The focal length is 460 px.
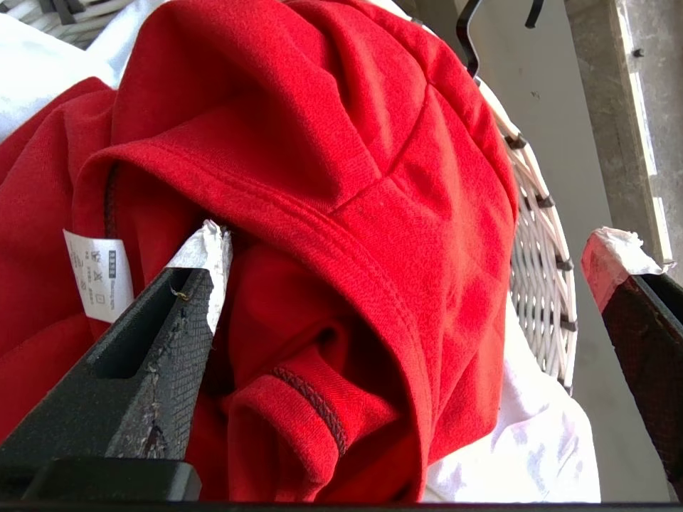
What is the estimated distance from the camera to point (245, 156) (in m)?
0.128

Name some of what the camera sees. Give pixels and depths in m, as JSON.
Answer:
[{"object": "neck label", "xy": [97, 274], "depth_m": 0.139}, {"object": "red t-shirt", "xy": [342, 177], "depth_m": 0.124}]

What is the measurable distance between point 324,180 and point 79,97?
0.353 feet

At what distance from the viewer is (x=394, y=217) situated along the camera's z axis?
0.422ft

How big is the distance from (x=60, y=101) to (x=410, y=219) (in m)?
0.137

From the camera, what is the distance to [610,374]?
0.538 m

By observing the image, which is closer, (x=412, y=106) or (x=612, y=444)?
(x=412, y=106)

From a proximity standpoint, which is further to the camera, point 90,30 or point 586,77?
point 586,77

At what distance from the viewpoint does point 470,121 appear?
18.2 centimetres

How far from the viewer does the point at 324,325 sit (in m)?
0.119

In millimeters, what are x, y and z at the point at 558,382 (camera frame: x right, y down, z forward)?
(128, 75, 262)

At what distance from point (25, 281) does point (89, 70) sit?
89 mm

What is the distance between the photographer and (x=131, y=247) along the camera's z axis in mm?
140

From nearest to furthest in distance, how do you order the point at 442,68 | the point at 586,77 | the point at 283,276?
the point at 283,276, the point at 442,68, the point at 586,77

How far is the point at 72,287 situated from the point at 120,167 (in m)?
0.049

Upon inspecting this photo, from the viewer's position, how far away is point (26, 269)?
6.17 inches

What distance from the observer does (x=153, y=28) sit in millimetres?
145

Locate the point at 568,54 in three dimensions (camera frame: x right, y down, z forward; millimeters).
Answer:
(192, -171, 376)
